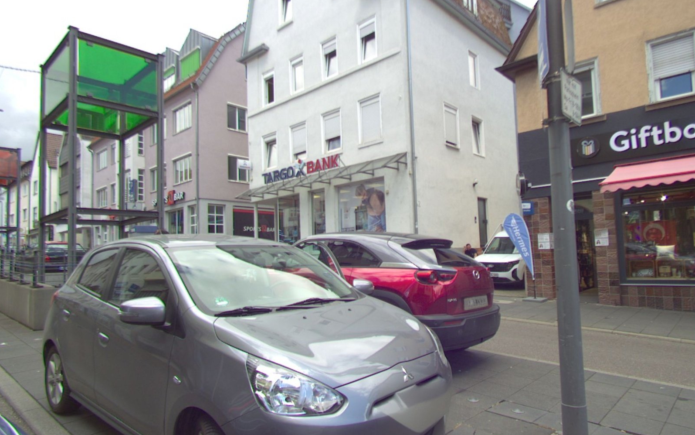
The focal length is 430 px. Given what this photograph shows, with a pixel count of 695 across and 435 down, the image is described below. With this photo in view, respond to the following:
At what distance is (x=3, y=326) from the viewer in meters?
7.84

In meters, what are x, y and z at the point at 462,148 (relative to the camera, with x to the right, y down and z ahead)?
(4.64, -2.71, 17.36)

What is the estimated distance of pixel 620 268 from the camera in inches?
394

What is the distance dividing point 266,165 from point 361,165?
6150 mm

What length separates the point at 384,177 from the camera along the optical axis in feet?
49.9

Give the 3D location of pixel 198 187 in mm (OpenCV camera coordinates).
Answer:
(-8177, -1577, 24449)

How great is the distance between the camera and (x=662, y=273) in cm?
979

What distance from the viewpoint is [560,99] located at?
3.00 metres

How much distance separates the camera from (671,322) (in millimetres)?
8185

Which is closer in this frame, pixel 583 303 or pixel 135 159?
pixel 583 303

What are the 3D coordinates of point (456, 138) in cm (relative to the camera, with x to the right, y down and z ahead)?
(435, -302, 1714)

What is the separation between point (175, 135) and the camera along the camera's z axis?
27.2 metres

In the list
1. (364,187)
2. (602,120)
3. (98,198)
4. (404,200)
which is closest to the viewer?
(602,120)

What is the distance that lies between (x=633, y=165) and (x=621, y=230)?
1514mm

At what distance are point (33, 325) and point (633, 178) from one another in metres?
11.2

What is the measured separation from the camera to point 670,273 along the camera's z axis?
956 centimetres

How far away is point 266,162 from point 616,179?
49.1 feet

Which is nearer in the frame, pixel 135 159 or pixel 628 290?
pixel 628 290

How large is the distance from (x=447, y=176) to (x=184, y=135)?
55.3 feet

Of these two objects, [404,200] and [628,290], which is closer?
[628,290]

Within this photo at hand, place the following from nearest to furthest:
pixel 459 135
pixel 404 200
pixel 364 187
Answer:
1. pixel 404 200
2. pixel 364 187
3. pixel 459 135

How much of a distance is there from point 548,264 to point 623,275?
1771 mm

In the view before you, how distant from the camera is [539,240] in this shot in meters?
11.4
